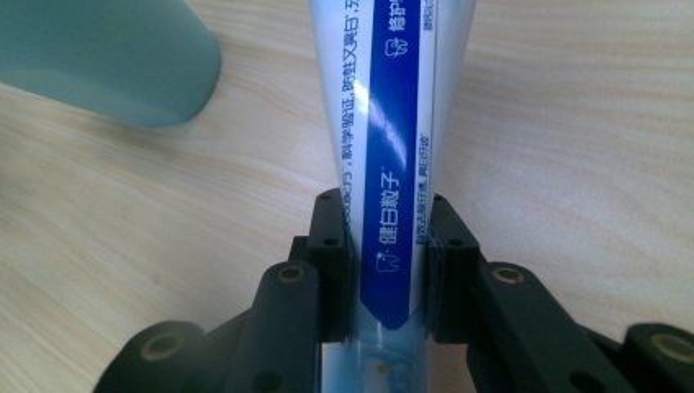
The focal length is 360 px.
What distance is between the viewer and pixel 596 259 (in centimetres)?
12.7

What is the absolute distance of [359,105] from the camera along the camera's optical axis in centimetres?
7.7

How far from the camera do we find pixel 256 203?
7.01 inches

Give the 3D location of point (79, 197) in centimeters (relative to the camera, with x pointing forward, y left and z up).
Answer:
(22.5, 17.0, -0.1)

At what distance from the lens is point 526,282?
7.0 cm

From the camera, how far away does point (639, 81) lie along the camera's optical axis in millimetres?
133

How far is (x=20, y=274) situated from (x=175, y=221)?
131 millimetres

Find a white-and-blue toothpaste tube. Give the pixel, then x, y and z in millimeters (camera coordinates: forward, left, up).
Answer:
(393,123), at (77, -10, 16)

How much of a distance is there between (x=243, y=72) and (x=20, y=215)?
191 mm

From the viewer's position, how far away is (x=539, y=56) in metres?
0.146

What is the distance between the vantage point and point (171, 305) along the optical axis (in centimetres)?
18.5

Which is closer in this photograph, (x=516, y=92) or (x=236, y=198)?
(x=516, y=92)

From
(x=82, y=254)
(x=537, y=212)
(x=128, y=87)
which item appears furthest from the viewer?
(x=82, y=254)

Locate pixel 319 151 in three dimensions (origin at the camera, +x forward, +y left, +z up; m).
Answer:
(0.171, 0.013, 0.021)

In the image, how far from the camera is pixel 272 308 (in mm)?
61

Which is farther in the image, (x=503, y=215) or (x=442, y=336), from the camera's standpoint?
(x=503, y=215)

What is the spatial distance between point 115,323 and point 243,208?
0.329ft

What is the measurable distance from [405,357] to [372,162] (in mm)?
45
